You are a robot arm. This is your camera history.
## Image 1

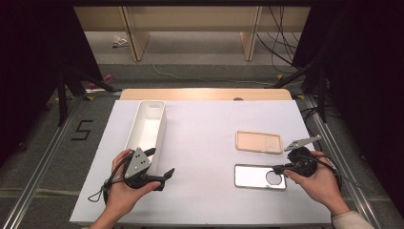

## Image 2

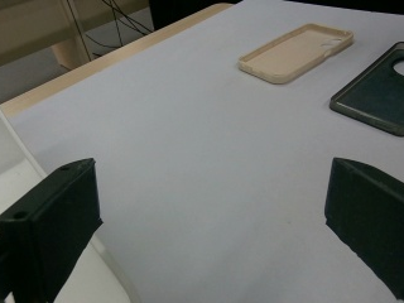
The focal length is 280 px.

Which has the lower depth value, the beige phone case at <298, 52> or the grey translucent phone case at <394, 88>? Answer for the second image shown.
The grey translucent phone case
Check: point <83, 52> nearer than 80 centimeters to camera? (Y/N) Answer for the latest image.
N
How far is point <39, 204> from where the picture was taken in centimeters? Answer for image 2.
6.2 centimeters
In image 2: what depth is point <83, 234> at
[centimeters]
8.0 centimeters
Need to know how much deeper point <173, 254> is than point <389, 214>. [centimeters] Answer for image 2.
12.6 centimeters
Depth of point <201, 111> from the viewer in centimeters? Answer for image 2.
32.4 centimeters
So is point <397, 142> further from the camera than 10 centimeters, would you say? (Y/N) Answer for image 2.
Y
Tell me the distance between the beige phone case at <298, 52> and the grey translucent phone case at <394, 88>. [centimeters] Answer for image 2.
13.6 centimeters
